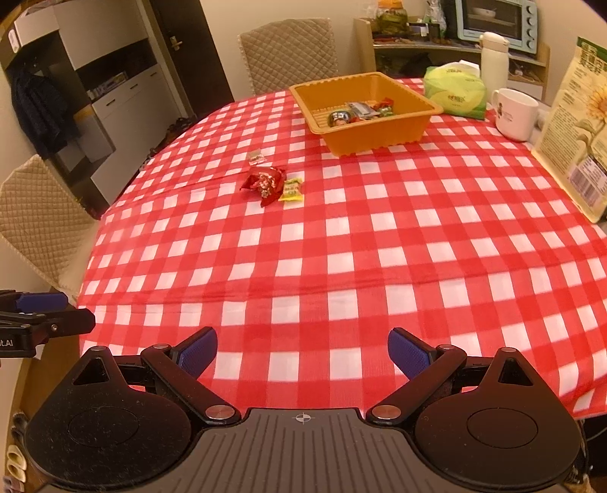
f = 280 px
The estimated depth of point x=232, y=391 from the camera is 23.6 cm.
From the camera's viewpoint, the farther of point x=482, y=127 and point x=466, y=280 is point x=482, y=127.
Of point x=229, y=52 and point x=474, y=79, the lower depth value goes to point x=474, y=79.
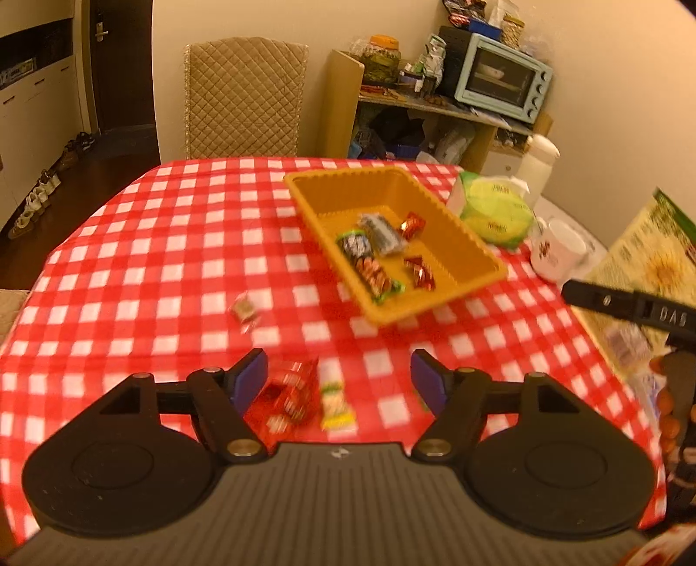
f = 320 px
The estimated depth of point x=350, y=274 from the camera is 33.4 cm.
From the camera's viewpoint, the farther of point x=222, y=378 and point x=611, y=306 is point x=611, y=306.
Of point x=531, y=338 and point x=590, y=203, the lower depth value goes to point x=531, y=338.
